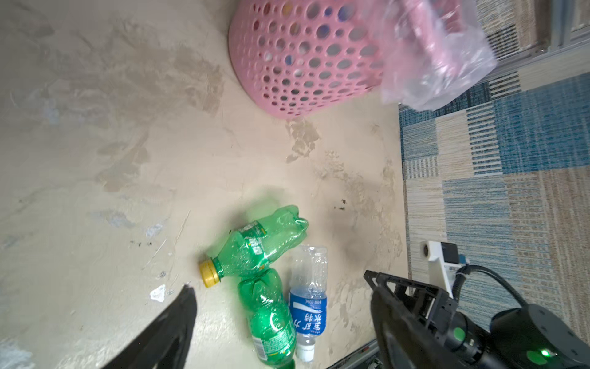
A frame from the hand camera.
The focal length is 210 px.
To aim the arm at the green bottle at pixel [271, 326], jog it 0.5 in to the left and 7.7 in down.
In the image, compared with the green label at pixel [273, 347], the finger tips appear higher.
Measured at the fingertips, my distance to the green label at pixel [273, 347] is 9.3 in.
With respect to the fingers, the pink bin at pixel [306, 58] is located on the right.
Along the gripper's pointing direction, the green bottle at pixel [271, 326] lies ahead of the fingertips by 3.9 in.
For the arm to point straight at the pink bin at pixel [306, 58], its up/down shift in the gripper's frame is 3.8 in up.
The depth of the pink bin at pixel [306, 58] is 9.3 in.
